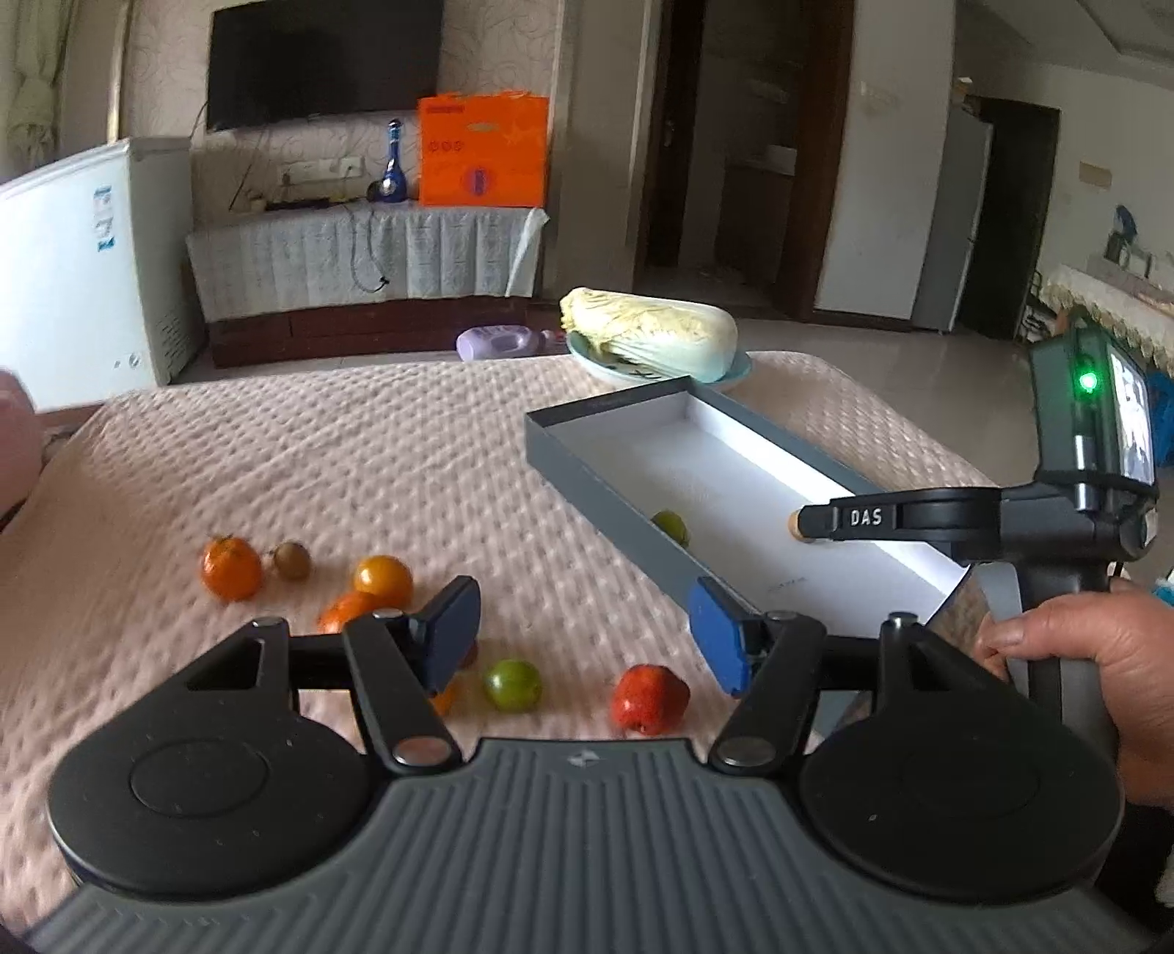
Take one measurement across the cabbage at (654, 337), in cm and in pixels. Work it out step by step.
Real span ≈ 20.2 cm
Endpoints: (561, 325), (737, 349)
Span in pixels = √((737 − 561)² + (349 − 325)²) = 178 px
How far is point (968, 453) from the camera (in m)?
1.669
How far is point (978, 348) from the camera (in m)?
2.937
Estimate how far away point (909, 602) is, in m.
0.315
